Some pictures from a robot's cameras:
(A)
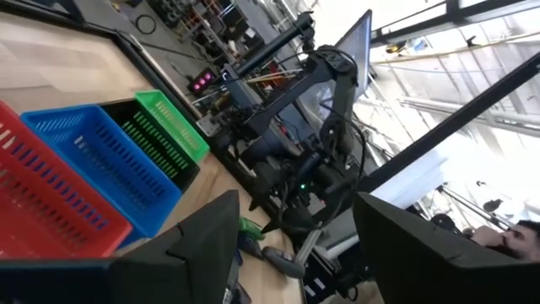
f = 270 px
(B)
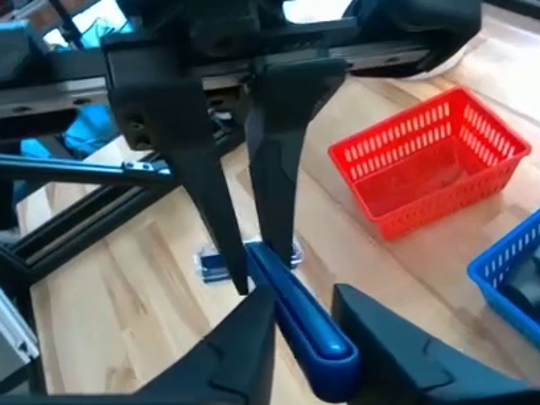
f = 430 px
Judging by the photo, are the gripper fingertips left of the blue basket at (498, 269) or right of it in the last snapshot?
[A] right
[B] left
[B] left
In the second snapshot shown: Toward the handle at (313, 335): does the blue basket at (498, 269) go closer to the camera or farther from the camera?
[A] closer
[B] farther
[A] closer
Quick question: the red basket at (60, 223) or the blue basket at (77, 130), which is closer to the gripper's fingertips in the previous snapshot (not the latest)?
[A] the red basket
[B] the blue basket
[A] the red basket
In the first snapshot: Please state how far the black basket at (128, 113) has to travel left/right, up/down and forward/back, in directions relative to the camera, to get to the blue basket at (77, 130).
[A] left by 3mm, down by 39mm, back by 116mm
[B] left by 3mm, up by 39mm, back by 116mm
[A] left by 3mm, down by 39mm, back by 116mm
